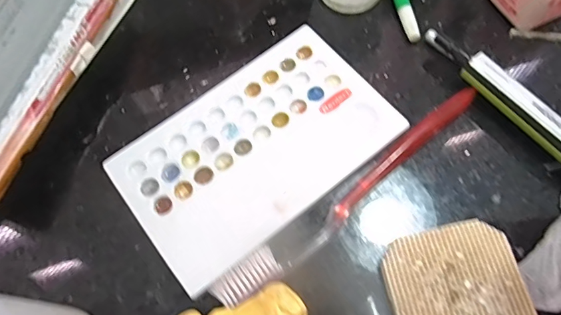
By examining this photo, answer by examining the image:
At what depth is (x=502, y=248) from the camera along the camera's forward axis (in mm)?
233

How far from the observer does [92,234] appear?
0.254 metres

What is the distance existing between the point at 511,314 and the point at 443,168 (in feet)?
0.273

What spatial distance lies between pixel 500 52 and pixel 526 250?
12.7 centimetres

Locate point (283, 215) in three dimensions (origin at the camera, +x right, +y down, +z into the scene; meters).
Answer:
(0.002, 0.031, 0.242)

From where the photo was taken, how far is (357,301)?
0.235 meters

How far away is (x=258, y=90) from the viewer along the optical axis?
275 millimetres

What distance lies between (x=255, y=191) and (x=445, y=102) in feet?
0.423

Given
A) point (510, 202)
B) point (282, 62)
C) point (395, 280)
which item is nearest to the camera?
point (395, 280)

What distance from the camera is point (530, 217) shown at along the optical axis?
247 millimetres

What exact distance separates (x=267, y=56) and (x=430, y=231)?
143 millimetres

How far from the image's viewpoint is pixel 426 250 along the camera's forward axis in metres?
0.234

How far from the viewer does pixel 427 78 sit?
0.286m

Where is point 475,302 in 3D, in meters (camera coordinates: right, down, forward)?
(0.096, 0.071, 0.223)

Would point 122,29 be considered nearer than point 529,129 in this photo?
No

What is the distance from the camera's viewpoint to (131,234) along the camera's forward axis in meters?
0.254

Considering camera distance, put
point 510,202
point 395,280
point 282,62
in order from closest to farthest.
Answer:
point 395,280, point 510,202, point 282,62

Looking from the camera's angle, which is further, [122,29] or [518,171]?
[122,29]

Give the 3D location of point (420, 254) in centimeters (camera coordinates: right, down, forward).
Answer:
(7.2, 5.0, 23.3)

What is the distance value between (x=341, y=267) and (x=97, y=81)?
0.197 m

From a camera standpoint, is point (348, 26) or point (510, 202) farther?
point (348, 26)

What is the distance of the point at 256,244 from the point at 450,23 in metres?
0.197

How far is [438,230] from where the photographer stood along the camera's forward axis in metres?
0.237
